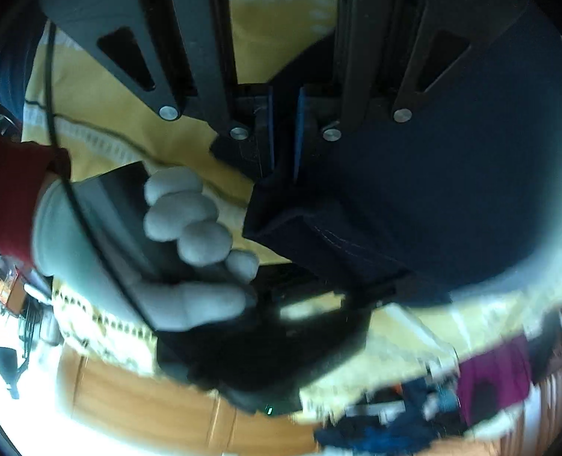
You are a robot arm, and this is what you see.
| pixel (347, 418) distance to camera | 857 mm |
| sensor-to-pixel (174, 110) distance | 62 mm |
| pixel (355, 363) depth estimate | 550 mm |
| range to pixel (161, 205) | 99 mm |
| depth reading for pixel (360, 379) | 730 mm |
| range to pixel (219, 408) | 687 mm |
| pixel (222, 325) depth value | 104 mm |
